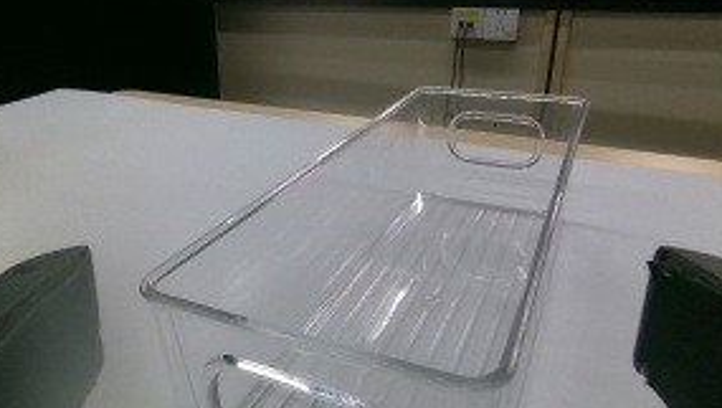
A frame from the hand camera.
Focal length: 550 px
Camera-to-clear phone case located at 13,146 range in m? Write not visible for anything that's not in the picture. not visible
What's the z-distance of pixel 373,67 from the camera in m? Approximately 1.649 m.
